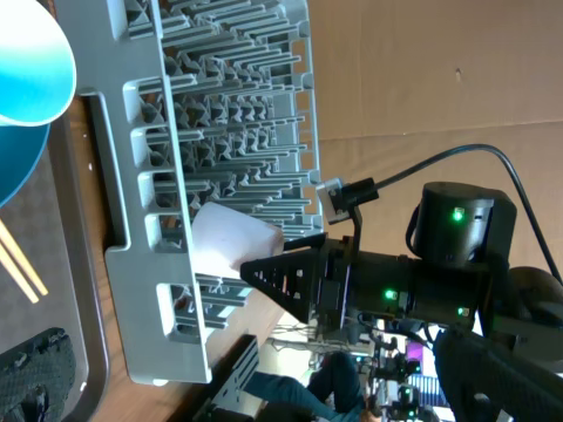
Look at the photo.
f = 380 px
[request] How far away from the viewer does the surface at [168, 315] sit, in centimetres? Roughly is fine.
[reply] From where the picture was taken, the surface at [168, 315] is about 38 cm away.
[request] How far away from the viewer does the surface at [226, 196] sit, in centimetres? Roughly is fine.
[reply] The camera is separated from the surface at [226, 196] by 59 cm.
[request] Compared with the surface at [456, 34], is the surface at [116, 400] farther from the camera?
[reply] no
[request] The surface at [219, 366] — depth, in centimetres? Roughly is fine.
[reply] Along the camera's viewing axis, the surface at [219, 366] is 60 cm out.
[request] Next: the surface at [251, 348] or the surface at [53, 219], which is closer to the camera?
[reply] Of the surface at [251, 348] and the surface at [53, 219], the camera is closer to the surface at [53, 219].
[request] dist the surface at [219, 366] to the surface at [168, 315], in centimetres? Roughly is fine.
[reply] The real-world distance between the surface at [219, 366] and the surface at [168, 315] is approximately 27 cm.
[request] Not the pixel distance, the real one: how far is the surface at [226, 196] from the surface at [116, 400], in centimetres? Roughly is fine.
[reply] The surface at [116, 400] lies at a distance from the surface at [226, 196] of about 31 cm.
